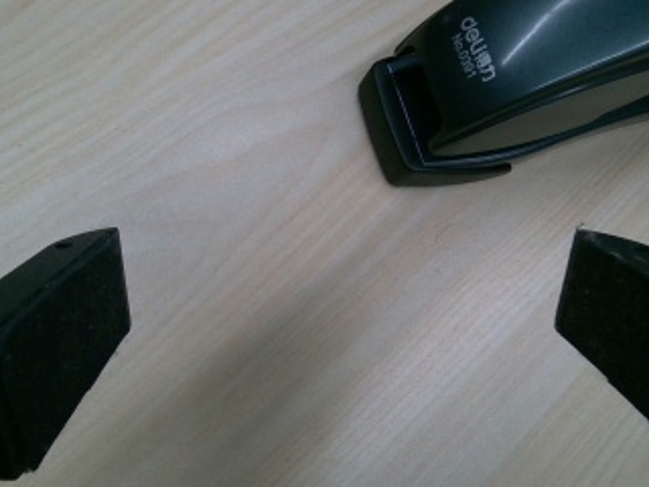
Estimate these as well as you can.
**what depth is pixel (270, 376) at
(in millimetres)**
145 millimetres

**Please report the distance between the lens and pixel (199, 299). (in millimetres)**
147 millimetres

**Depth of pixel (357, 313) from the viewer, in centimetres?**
15.5 centimetres

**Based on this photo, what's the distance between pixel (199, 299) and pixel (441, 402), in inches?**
3.6 inches

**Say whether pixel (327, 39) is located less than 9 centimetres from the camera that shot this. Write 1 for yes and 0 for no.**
0

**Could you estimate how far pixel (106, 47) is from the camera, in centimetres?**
16.1 centimetres

